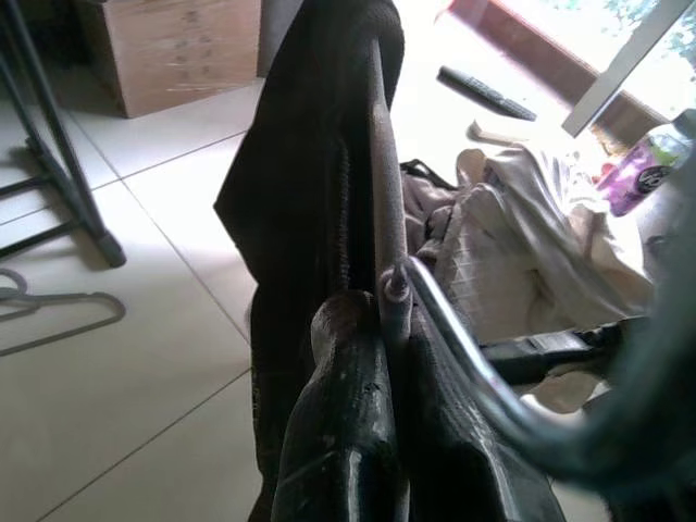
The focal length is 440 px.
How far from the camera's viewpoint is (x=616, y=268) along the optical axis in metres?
0.446

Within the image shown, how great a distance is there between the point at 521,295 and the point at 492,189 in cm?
12.4

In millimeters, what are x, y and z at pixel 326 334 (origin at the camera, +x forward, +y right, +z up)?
(79, -4, -13)

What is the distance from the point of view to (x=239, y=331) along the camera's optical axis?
879mm

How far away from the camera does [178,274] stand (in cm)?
89.5

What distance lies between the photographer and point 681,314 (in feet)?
0.241

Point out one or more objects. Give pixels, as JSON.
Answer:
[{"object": "grey hanger", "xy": [383, 218]}]

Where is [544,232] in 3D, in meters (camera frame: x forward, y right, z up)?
(0.474, 0.213, 0.034)

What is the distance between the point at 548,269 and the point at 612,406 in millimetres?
424

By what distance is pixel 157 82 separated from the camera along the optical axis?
41.44 inches

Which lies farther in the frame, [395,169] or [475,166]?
[475,166]

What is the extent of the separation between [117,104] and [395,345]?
1204mm

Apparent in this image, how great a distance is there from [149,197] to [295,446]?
1.016 meters

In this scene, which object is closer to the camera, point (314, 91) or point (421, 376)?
point (421, 376)

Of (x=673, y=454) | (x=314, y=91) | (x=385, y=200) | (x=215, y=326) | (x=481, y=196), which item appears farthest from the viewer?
(x=215, y=326)

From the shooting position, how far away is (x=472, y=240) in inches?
19.44

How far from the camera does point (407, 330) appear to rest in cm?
8.1

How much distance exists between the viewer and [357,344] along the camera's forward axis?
0.074 meters
